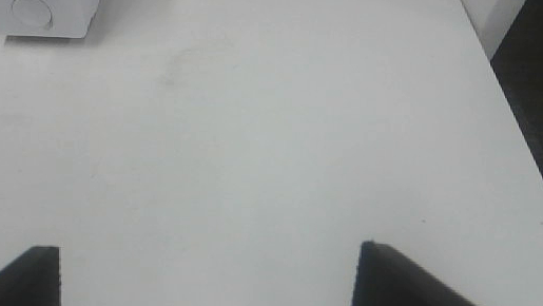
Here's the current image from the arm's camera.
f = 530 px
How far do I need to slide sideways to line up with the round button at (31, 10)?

15.3 centimeters left

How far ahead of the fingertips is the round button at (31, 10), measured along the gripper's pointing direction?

39.5 centimeters

